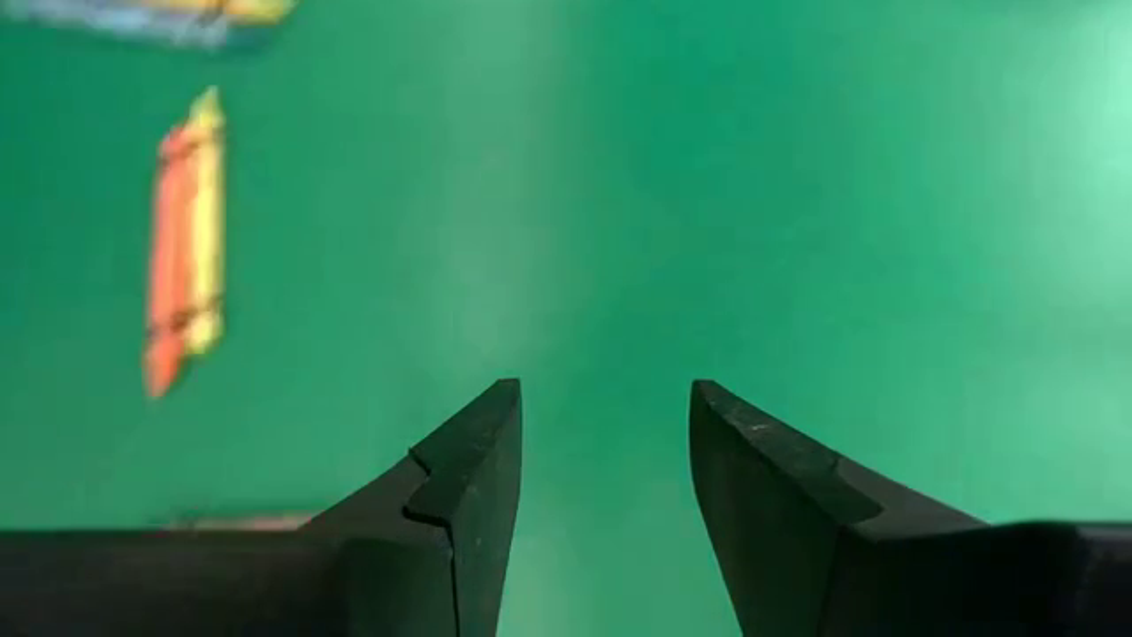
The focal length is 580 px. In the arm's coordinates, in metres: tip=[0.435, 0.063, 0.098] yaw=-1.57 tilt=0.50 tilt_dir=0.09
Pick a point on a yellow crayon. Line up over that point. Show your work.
Yellow crayon: pixel (206, 117)
Where the gripper would land: (606, 404)
Error right in the image ≈ -0.145 m
Error up in the image ≈ 0.102 m
Image right, in the arm's axes = (cos(yaw), sin(yaw)) = (cos(-1.57), sin(-1.57)) = (0.001, -1.000)
Image up, in the arm's axes = (-sin(yaw), cos(yaw)) = (1.000, 0.001)
Move = error right × image right + error up × image up = -0.145 × (0.001, -1.000) + 0.102 × (1.000, 0.001) = (0.102, 0.145) m
Target = tip + move = (0.435, 0.063) + (0.102, 0.145) = (0.537, 0.208) m
Length of the move = √(0.102² + 0.145²) = 0.177 m
Already lined up (within 0.02 m)? 0.177 ≥ 0.02, so no
